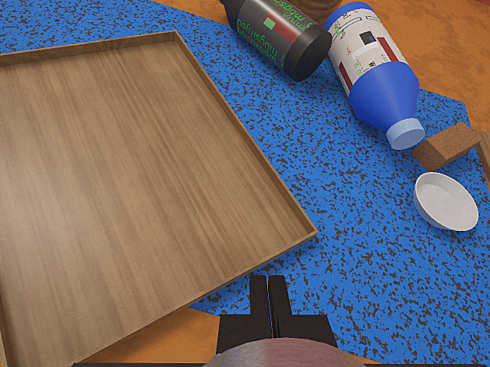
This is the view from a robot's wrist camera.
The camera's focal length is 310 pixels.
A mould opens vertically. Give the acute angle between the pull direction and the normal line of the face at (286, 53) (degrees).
80°

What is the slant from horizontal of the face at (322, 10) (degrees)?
82°

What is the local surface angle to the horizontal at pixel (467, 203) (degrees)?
61°

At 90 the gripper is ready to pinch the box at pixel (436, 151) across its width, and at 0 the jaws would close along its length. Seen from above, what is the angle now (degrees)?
31°

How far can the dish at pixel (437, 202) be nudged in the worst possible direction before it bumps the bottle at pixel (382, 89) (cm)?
2.8 centimetres

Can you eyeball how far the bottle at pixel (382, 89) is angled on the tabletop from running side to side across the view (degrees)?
81°

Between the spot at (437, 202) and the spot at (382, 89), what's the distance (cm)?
11.9 centimetres

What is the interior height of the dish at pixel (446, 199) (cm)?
1.0 centimetres

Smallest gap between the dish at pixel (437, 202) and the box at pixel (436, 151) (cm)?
0.9 centimetres

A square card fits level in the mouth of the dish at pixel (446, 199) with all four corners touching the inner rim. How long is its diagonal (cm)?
5.8 centimetres

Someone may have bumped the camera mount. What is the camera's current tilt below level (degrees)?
56°

